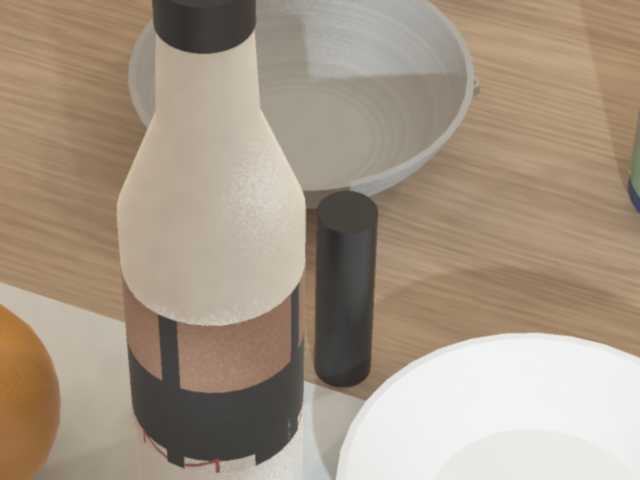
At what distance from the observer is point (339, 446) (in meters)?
0.751

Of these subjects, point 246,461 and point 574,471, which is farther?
point 574,471

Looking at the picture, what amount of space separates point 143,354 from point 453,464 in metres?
0.139

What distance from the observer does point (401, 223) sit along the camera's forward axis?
0.834 m

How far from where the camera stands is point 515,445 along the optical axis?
2.451 ft

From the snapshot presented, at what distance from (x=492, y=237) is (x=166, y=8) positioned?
0.290 meters

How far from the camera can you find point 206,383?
2.156 feet

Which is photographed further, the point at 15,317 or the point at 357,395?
the point at 357,395

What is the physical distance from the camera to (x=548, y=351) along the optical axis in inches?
29.91

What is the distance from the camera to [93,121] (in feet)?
2.873

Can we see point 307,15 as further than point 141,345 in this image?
Yes

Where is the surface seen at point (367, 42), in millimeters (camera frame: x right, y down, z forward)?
(21, -87, 887)

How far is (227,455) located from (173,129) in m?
0.135

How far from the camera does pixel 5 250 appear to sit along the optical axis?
2.691ft

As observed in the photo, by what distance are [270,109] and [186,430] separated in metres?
0.234

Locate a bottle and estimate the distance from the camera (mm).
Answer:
[213, 262], 619 mm

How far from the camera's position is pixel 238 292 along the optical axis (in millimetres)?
629

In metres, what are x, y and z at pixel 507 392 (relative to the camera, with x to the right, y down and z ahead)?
(0.070, 0.057, 0.756)
